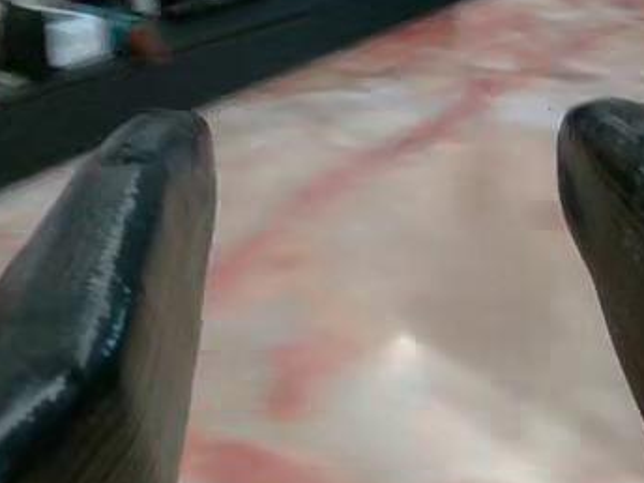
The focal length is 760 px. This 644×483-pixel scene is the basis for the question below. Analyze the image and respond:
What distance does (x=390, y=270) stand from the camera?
0.329 m

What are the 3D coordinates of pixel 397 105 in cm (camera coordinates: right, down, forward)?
(4.7, -8.6, 48.2)

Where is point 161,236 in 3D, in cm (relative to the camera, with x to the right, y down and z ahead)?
(-1.4, 0.0, 6.8)

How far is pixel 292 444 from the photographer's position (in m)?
0.251

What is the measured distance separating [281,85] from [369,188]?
6.69 inches

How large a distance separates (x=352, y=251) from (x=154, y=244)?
0.278 m

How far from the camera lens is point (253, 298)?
32.0 cm

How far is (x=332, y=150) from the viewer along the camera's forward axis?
0.434 m

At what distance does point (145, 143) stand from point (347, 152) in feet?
1.161

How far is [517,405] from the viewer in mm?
257

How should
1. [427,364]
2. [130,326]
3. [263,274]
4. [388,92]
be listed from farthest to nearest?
[388,92]
[263,274]
[427,364]
[130,326]

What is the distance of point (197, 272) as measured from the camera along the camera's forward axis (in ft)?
0.277

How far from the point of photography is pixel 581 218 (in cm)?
9.4

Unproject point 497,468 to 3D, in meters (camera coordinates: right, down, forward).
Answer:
(0.052, 0.068, 0.236)

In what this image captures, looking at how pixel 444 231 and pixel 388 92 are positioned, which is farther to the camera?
pixel 388 92

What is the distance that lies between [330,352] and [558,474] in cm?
9.0

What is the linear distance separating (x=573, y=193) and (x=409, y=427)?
0.171 metres

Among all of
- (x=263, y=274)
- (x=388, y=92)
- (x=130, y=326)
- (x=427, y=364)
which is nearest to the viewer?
(x=130, y=326)

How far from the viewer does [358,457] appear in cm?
24.4

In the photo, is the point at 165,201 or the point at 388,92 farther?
the point at 388,92

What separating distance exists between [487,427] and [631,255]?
18.2 cm

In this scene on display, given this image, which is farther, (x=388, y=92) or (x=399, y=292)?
(x=388, y=92)

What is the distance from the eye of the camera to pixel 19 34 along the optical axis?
1063mm
